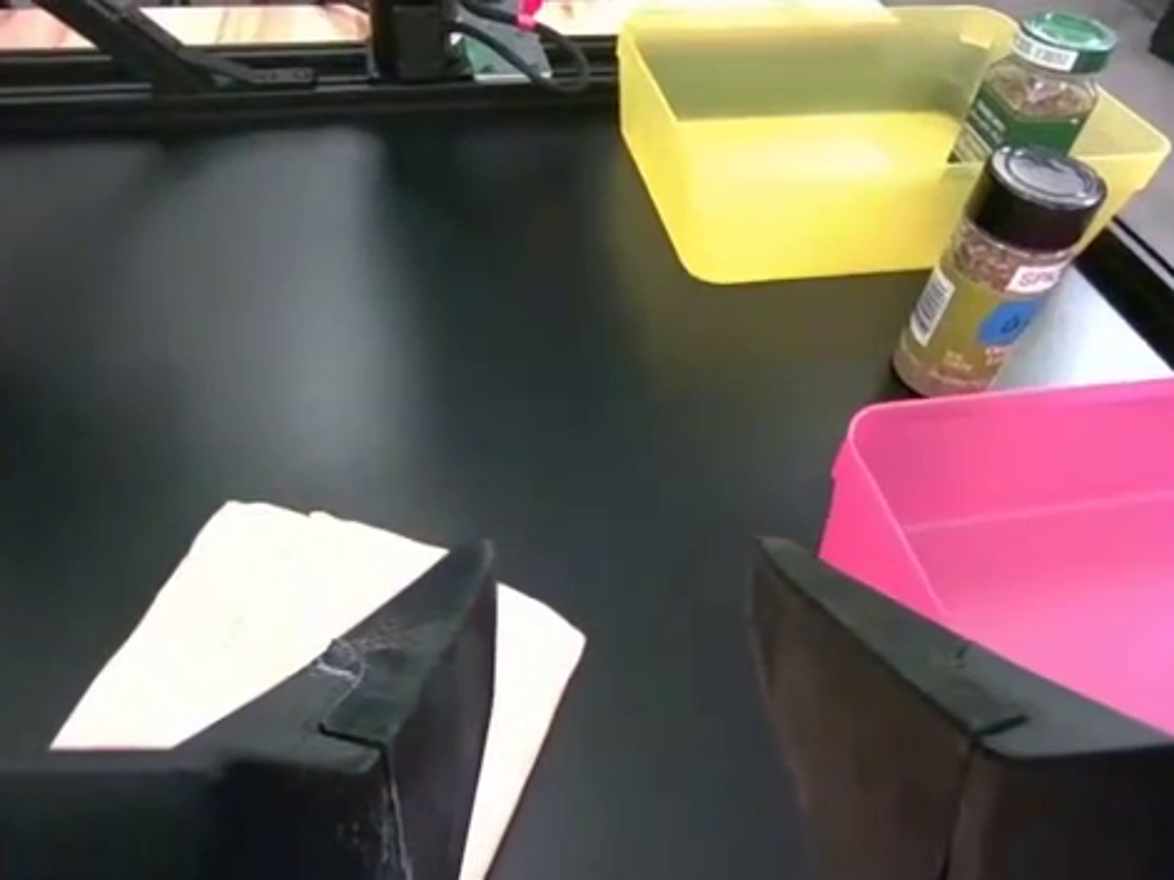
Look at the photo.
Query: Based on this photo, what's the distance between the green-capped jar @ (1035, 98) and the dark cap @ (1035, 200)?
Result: around 5.6 in
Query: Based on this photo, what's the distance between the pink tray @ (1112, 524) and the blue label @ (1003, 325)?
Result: around 3.6 in
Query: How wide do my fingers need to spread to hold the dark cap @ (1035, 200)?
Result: around 1.6 in
